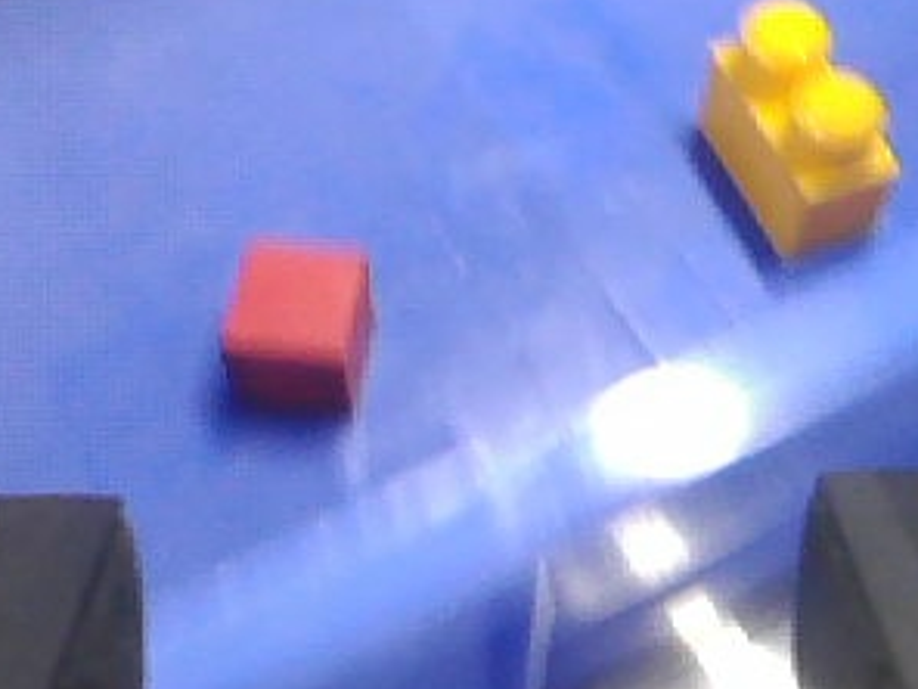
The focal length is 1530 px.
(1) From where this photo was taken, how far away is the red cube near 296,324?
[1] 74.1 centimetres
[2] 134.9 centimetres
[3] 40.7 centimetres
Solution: 3
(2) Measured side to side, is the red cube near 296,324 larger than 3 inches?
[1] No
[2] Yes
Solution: 1
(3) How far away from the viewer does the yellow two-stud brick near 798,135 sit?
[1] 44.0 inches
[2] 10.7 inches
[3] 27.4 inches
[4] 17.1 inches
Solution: 4
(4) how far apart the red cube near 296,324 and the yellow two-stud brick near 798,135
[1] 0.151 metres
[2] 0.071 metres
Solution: 1
